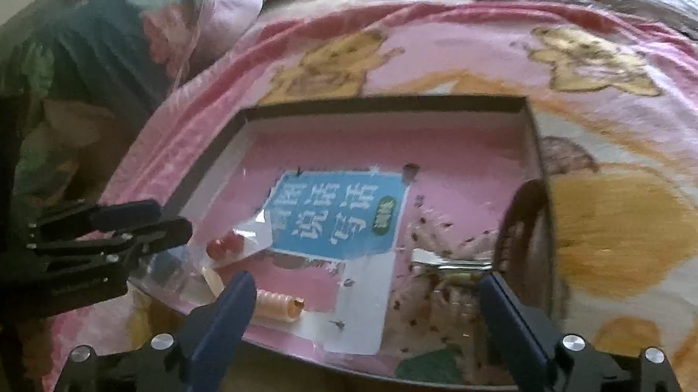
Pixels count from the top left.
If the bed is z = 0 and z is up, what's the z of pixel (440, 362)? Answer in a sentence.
It's 18 mm up.

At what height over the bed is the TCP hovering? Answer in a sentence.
The drop is 68 mm.

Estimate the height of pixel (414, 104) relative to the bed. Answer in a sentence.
Its height is 26 mm.

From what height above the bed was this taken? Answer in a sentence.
It's 185 mm up.

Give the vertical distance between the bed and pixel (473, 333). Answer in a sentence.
Its height is 24 mm.

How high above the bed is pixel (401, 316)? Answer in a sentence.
Its height is 24 mm.

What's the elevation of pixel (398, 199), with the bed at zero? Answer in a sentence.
It's 0 mm up.

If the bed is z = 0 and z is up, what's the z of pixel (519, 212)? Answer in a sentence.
It's 36 mm up.

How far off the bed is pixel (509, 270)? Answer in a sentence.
It's 28 mm up.

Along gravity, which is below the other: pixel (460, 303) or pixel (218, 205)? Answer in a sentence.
Pixel (218, 205) is lower.

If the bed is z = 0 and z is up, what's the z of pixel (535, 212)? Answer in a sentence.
Its height is 33 mm.

